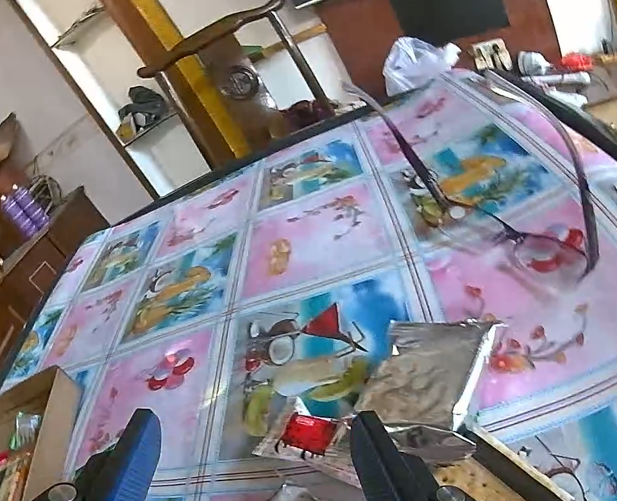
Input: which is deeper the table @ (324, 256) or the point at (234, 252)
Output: the point at (234, 252)
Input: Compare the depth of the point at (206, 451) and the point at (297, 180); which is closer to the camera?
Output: the point at (206, 451)
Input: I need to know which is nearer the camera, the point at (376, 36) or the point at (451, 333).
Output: the point at (451, 333)
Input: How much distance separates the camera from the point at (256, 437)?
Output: roughly 213mm
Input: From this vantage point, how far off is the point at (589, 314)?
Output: roughly 180mm
